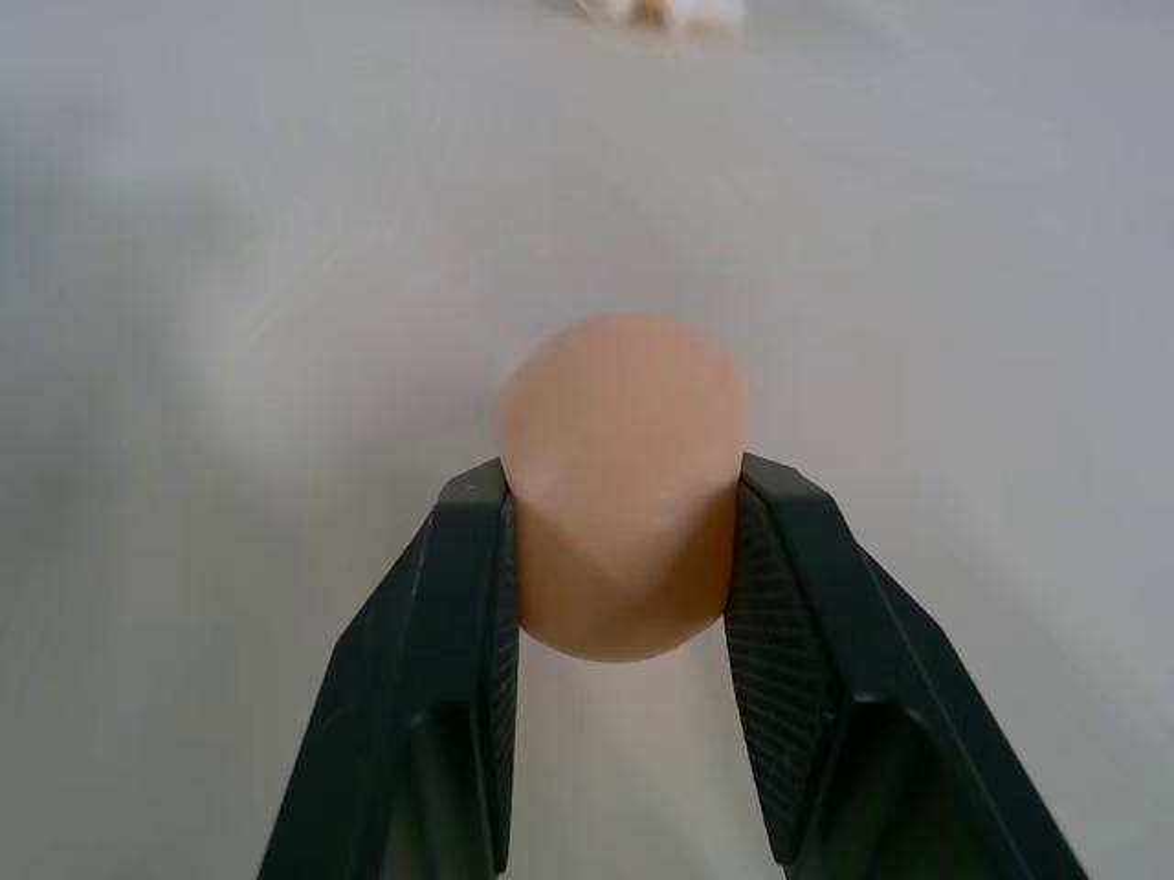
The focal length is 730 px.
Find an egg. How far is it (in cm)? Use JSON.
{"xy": [628, 483], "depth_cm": 7.9}
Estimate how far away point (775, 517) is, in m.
0.07
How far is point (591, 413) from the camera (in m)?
0.08
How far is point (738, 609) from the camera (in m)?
0.08
